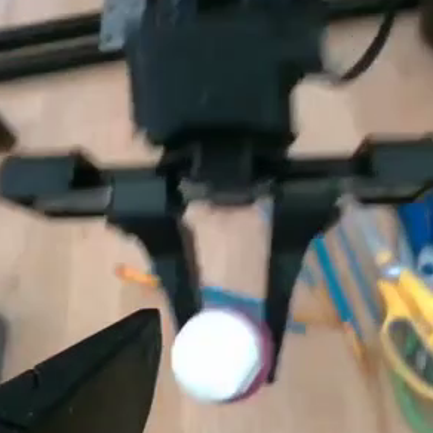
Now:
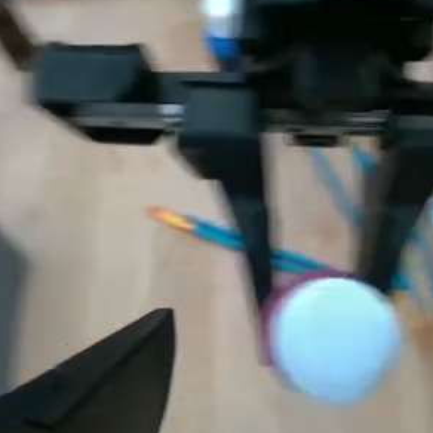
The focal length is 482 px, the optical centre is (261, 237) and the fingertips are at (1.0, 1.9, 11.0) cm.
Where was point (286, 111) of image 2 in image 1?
[191, 191]
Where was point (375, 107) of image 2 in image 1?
[259, 181]
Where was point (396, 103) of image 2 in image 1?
[280, 173]
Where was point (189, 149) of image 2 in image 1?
[119, 224]
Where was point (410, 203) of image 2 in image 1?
[291, 251]
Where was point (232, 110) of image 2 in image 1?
[149, 193]
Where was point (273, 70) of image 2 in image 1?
[177, 161]
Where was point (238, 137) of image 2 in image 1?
[152, 214]
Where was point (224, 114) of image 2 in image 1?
[143, 197]
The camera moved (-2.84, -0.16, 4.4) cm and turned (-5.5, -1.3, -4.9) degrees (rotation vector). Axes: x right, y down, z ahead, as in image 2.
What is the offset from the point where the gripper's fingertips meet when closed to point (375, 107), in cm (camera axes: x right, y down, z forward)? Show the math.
Same point in image 1: (259, 181)
Lens distortion: small
With the camera's turn undone = (259, 181) rotated by (5.5, 1.3, 4.9) degrees = (277, 134)
Disparity in x = 277 − 375 = -98 px
Pixels from centre = 277 − 261 = 16 px
Depth = (focal length × move right − pixels from centre × move ahead) ÷ disparity = (482 × (-2.84) − 16 × 4.4) ÷ (-98) = (-1368.88 − 70.4) ÷ (-98) = -1439.28 ÷ (-98) = 14.7 cm
Right of the camera = (x − centre x) × depth ÷ focal length = (375 − 261) × 14.7 ÷ 482 = 3.5 cm
Down from the camera = (y − centre y) × depth ÷ focal length = (107 − 237) × 14.7 ÷ 482 = -4.0 cm
From the fingertips = (right, down, depth) − fingertips = (3.5, -4.0, 14.7) − (1.0, 1.9, 11.0) = (2.5, -5.9, 3.7) cm
Would closing now pinch that exact spot? no
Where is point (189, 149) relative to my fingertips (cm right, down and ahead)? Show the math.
Same point in image 1: (119, 224)
Lens distortion: small
With the camera's turn undone = (119, 224) rotated by (5.5, 1.3, 4.9) degrees = (133, 166)
Disparity in x = 133 − 189 = -56 px
Pixels from centre = 133 − 261 = -128 px
Depth = (focal length × move right − pixels from centre × move ahead) ÷ disparity = (482 × (-2.84) − (-128) × 4.4) ÷ (-56) = (-1368.88 − (-563.2)) ÷ (-56) = -805.68 ÷ (-56) = 14.4 cm
Right of the camera = (x − centre x) × depth ÷ focal length = (189 − 261) × 14.4 ÷ 482 = -2.2 cm
Down from the camera = (y − centre y) × depth ÷ focal length = (149 − 237) × 14.4 ÷ 482 = -2.6 cm
From the fingertips = (right, down, depth) − fingertips = (-2.2, -2.6, 14.4) − (1.0, 1.9, 11.0) = (-3.2, -4.5, 3.4) cm
Would closing now pinch that exact spot? no
